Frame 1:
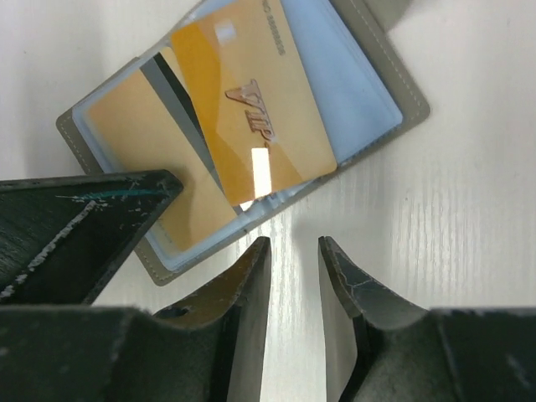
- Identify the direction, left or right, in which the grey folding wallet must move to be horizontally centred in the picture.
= right
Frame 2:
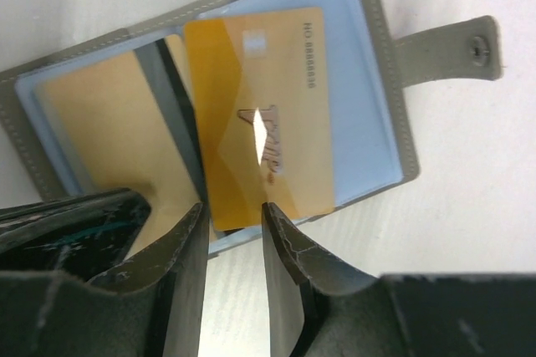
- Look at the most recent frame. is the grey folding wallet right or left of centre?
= right
